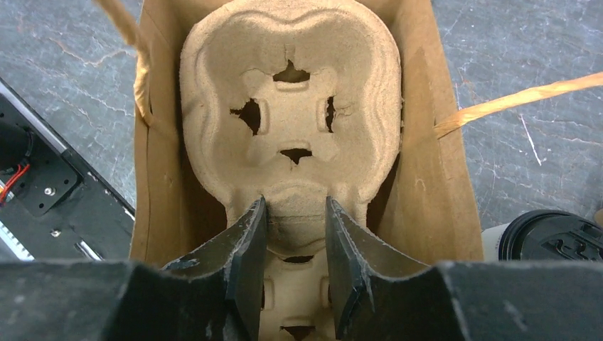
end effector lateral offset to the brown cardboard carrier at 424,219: 5.5 cm to the right
